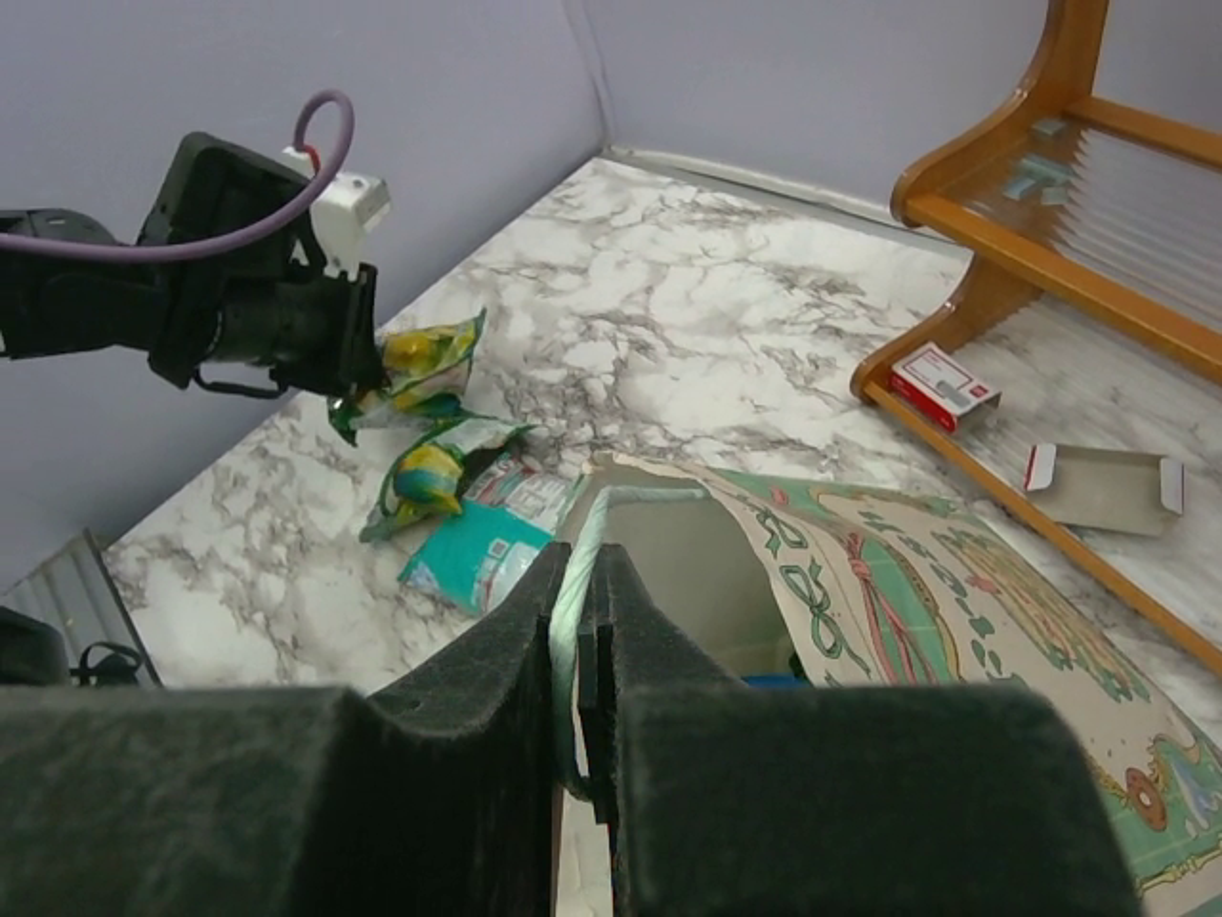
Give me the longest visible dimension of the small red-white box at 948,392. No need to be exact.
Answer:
7 cm
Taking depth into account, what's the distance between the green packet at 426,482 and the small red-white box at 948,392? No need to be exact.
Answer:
38 cm
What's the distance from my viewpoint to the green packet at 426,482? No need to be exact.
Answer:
55 cm
